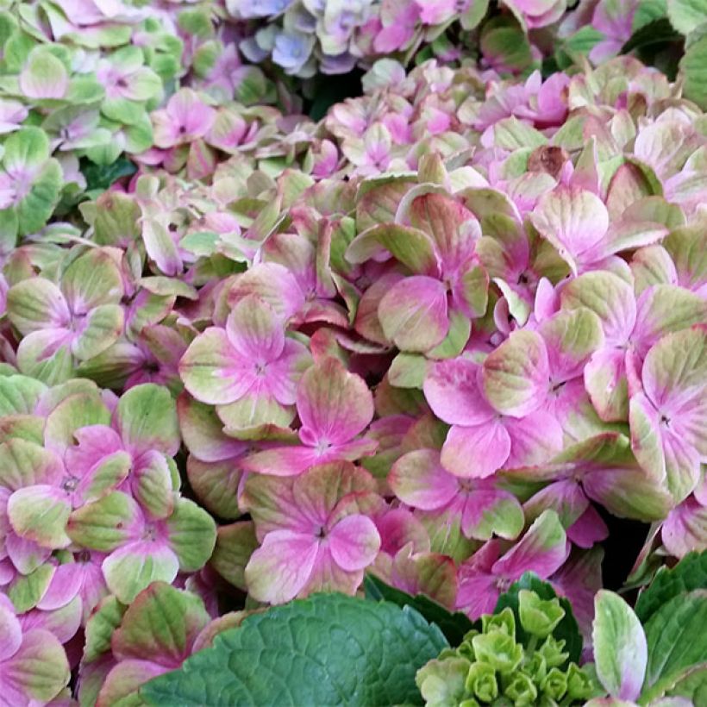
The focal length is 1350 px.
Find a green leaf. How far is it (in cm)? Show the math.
Position in the image: (422, 605)
Edges: (363, 580), (470, 630)
Span in the image = √((470 - 363)² + (630 - 580)²) = 118 px
Actual span ≈ 2.9 cm
Distance from the camera = focal length × actual span / span in the image = 1350 × 2.9 / 118 = 33.2 cm
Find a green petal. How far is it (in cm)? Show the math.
Position in the image: (191, 534)
Edges: (185, 498), (196, 571)
Span in the image = √((196 - 185)² + (571 - 498)²) = 74 px
Actual span ≈ 2.0 cm
Distance from the camera = focal length × actual span / span in the image = 1350 × 2.0 / 74 = 36.5 cm
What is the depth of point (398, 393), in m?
0.37
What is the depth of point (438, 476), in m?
0.36
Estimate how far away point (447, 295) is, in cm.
37.3
